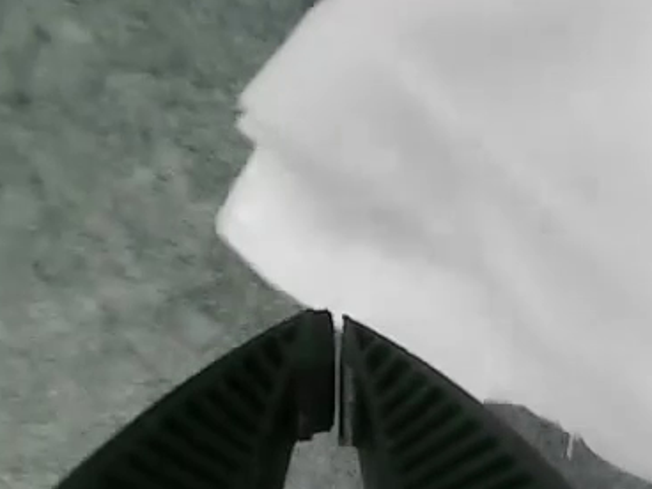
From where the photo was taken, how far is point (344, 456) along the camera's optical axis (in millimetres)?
240

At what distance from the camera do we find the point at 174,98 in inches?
8.04

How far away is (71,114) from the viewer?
0.21 meters

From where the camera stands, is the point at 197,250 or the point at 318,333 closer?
the point at 318,333

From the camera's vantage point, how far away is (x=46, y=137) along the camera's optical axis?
21.2 centimetres

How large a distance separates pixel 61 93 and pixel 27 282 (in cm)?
5.6

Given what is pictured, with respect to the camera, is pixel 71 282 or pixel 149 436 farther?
pixel 71 282

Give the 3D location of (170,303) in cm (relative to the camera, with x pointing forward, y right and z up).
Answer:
(22.8, -4.3, -1.6)

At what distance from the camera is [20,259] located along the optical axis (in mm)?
227

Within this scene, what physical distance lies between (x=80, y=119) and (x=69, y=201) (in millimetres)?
23

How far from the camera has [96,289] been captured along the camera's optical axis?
8.99 inches

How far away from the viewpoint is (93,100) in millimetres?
207

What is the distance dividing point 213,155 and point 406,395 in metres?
0.12

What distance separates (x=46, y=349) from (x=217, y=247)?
0.06 metres

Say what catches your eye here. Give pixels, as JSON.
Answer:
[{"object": "white shirt", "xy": [636, 82]}]

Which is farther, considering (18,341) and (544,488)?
(18,341)

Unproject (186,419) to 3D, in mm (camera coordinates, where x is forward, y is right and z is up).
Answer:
(104, -18, -22)

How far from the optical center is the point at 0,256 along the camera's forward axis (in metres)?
0.23
